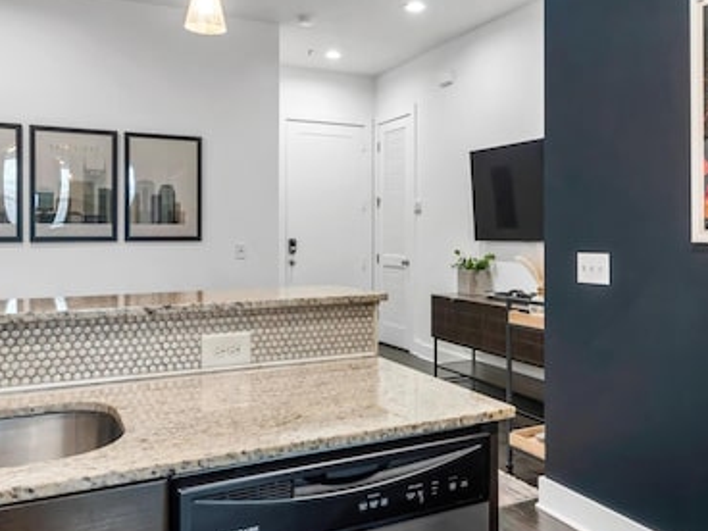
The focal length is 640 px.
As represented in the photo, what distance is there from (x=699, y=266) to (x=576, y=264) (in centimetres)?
57

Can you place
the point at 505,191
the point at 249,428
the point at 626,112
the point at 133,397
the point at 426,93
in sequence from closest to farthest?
the point at 249,428 < the point at 133,397 < the point at 626,112 < the point at 505,191 < the point at 426,93

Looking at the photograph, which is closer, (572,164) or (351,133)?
(572,164)

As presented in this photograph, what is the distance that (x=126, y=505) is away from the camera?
1062mm

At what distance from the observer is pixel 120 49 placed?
4591 millimetres

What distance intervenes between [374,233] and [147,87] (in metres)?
2.92

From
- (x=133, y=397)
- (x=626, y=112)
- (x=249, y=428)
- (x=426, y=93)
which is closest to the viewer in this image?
(x=249, y=428)

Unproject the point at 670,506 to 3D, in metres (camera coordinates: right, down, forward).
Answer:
(1.13, 0.86, 2.27)

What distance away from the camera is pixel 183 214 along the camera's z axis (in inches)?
190

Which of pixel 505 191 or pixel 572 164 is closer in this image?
pixel 572 164

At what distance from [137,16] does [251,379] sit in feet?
12.7

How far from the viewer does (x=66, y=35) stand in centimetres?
442

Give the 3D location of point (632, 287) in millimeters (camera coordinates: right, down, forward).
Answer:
(1061, 83, 2383)

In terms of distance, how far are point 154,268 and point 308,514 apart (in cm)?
389

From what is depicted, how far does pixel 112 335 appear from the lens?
1.62 meters

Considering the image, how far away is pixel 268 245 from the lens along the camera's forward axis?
5.12 m

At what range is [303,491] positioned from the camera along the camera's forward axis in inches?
45.7

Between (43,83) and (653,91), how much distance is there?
3.89 metres

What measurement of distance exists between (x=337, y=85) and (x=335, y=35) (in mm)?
1271

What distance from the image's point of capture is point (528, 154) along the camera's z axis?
4.47m

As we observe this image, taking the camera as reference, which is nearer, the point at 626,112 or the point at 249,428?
the point at 249,428

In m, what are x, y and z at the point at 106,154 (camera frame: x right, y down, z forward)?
(-1.75, -0.79, 4.57)

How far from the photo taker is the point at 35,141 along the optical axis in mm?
4362
